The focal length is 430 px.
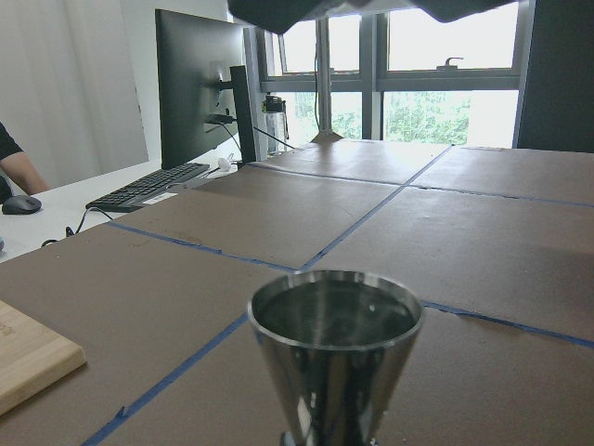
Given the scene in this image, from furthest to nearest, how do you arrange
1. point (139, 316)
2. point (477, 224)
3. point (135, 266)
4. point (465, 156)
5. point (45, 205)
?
point (45, 205), point (465, 156), point (477, 224), point (135, 266), point (139, 316)

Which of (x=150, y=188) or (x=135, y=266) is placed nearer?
(x=135, y=266)

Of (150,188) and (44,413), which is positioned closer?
(44,413)

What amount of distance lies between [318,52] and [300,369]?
1.27 metres

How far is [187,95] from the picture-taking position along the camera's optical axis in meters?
0.97

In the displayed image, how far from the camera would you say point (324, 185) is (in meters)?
0.89

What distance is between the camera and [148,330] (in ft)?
1.46

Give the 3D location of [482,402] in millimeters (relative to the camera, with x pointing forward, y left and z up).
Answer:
(332, -142, -137)

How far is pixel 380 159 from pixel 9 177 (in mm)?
1282

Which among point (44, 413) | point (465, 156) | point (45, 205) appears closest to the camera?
point (44, 413)

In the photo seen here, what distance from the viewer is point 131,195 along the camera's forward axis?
1.19 metres

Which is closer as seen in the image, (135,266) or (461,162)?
(135,266)

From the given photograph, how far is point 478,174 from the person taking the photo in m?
0.91

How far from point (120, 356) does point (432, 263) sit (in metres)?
0.38

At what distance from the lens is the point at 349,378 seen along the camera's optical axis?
14.3 cm

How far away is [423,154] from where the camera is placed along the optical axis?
109.1 centimetres

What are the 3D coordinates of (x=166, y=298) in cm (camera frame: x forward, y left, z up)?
(50.4, 15.3, -8.5)

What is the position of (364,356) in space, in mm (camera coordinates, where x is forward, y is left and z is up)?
(141, -22, -43)

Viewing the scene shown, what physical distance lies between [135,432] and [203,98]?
0.87 metres

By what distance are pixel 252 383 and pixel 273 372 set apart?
0.23 m

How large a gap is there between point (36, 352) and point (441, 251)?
47.7 cm

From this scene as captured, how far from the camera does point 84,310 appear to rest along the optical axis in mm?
487

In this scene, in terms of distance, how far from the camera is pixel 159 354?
16.07 inches
